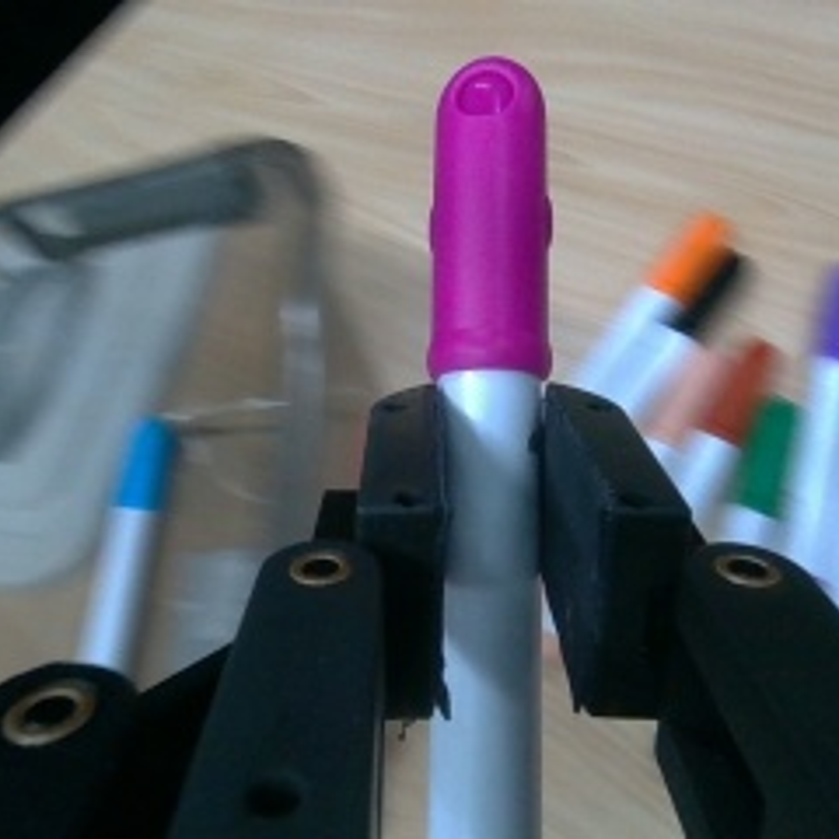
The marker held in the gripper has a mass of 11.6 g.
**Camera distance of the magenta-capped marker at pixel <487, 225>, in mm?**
97 millimeters

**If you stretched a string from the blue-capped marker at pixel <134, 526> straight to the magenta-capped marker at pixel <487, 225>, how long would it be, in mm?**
281 millimeters

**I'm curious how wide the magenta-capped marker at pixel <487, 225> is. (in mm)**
16 millimeters

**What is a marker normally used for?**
It is used for drawing, writing or colouring.

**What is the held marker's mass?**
The held marker's mass is 11.6 g.

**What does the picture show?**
A black gripper holds a white marker with a magenta cap above a wooden surface, with other colourful markers and a clear plastic item blurred behind it.

